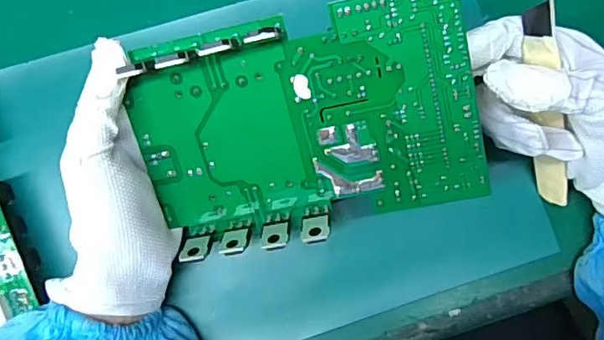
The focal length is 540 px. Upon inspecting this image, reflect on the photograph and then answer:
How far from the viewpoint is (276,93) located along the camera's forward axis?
0.280 meters

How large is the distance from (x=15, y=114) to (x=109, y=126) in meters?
0.117

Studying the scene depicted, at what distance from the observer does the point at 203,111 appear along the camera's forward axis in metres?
0.289

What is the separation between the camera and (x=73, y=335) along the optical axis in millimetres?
284

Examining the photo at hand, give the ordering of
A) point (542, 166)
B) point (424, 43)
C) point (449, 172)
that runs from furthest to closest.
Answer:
point (542, 166) → point (449, 172) → point (424, 43)

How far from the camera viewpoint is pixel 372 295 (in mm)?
353

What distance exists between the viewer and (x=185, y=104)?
28.8 centimetres

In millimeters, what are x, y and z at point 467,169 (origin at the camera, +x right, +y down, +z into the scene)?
(87, -1, 284)

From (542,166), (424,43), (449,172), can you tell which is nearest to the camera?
(424,43)

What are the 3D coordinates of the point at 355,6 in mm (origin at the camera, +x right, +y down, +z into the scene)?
(26, -80, 257)

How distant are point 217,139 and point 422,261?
157 mm

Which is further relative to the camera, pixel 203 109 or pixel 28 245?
pixel 28 245

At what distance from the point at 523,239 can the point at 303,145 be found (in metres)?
0.162

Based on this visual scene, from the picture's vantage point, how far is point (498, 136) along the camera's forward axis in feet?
0.974

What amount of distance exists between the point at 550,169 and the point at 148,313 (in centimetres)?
25.0

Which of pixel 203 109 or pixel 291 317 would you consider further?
pixel 291 317

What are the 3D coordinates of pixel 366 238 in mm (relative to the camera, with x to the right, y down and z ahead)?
(42, 44, 359)

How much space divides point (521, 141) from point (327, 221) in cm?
11.1

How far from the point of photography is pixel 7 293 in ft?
1.063

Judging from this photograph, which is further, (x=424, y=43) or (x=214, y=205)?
(x=214, y=205)

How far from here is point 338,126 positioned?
0.930 ft

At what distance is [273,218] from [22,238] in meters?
0.166

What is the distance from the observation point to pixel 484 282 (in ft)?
1.150
